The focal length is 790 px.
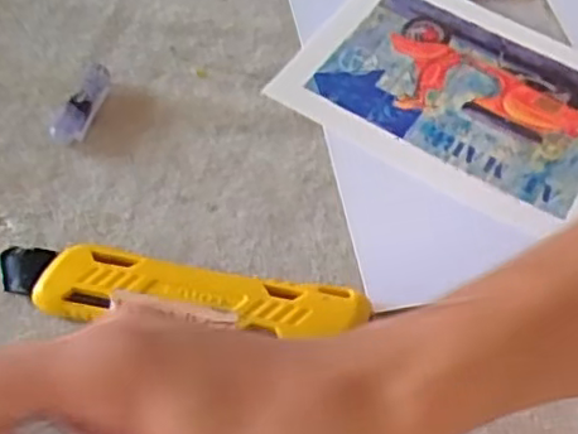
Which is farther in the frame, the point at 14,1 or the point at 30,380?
the point at 14,1

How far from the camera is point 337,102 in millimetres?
375

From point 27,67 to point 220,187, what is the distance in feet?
0.394

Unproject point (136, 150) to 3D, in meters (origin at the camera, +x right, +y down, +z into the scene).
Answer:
(-0.070, -0.030, 0.359)

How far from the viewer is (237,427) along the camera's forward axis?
0.665ft

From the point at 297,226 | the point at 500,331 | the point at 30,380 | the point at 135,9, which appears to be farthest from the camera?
the point at 135,9

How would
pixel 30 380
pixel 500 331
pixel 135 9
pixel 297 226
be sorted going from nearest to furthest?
1. pixel 30 380
2. pixel 500 331
3. pixel 297 226
4. pixel 135 9

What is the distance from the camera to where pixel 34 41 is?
394 millimetres

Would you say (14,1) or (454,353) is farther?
(14,1)

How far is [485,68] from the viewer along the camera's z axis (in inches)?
15.41

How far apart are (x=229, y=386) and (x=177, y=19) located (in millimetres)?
249

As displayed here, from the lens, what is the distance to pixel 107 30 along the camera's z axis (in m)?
0.400

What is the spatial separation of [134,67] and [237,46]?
0.054 m

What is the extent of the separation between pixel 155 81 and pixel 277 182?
8.3cm

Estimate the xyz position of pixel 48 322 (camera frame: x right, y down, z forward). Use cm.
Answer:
(-9.4, 4.1, 30.7)

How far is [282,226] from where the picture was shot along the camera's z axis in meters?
0.342

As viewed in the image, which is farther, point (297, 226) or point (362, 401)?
point (297, 226)

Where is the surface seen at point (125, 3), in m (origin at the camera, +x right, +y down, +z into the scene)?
(-0.086, -0.112, 0.409)

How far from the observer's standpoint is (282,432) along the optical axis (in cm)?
20.3

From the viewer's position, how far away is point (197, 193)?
1.145 ft

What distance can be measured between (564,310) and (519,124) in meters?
0.165

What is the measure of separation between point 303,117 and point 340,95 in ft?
0.073

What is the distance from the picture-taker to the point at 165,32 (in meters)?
0.398
